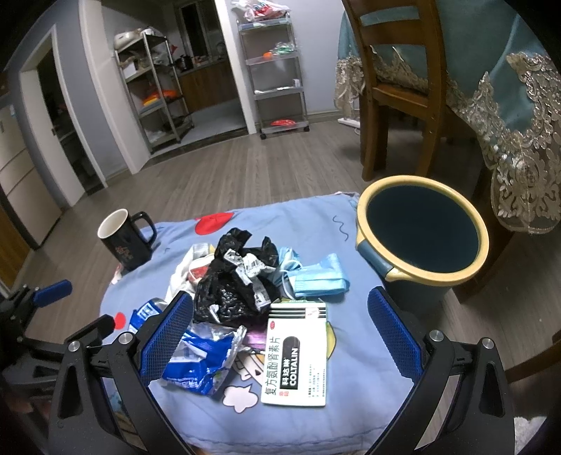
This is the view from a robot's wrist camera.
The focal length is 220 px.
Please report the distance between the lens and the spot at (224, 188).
I'd estimate 100.5 cm.
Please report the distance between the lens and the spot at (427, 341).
I'd estimate 6.1 cm.
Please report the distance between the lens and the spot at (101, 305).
I'd estimate 31.7 cm.
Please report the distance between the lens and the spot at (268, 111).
I'd estimate 137.6 cm.
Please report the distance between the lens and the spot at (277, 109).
I'd estimate 136.4 cm.
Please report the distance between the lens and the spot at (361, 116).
I'd estimate 79.8 cm.
